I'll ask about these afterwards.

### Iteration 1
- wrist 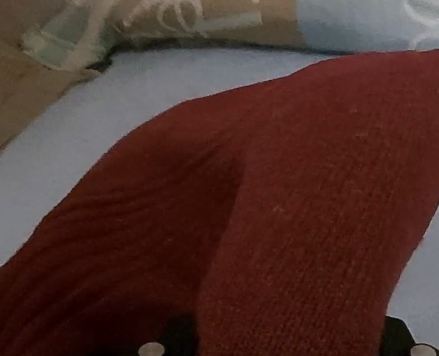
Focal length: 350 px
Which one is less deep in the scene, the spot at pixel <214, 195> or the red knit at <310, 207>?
the red knit at <310, 207>
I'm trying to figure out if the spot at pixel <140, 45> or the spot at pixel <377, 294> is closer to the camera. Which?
the spot at pixel <377, 294>
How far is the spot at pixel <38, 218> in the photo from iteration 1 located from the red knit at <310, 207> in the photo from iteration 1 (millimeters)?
roughly 432mm
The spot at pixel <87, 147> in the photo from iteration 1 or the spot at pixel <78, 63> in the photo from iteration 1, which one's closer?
the spot at pixel <87, 147> in the photo from iteration 1

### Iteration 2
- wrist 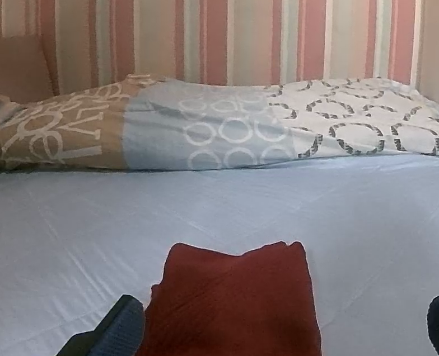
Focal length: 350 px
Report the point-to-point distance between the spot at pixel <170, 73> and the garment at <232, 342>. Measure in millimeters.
roughly 1768mm
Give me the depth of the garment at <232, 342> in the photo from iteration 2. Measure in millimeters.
roughly 351mm
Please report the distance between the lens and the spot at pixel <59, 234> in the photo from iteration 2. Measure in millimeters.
roughly 704mm
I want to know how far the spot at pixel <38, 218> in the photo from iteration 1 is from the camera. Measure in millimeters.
roughly 427mm
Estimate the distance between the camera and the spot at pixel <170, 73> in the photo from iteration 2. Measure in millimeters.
roughly 1912mm
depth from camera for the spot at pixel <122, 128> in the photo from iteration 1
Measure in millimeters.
roughly 551mm
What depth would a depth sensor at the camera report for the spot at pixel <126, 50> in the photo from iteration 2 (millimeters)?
roughly 1885mm
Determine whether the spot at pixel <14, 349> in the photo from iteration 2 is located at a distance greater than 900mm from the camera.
no
